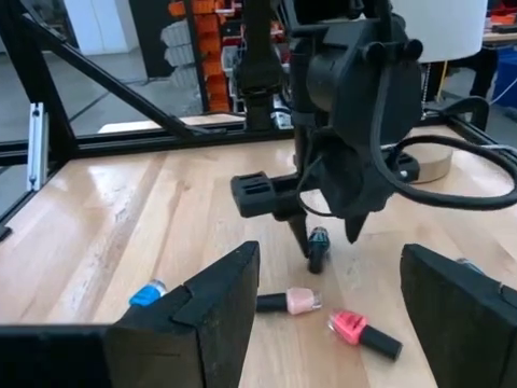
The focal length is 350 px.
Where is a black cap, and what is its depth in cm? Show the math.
Location: (374, 338)
Edges: (361, 332), (400, 352)
Size in pixels = sqrt((400 - 361)^2 + (352 - 332)^2) = 44 px
Physical size: about 3.2 cm
Depth = focal length * physical size / size in pixels = 350 * 3.2 / 44 = 25.5 cm
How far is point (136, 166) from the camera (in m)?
0.597
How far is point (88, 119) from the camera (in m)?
3.142
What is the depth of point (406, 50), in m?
0.197
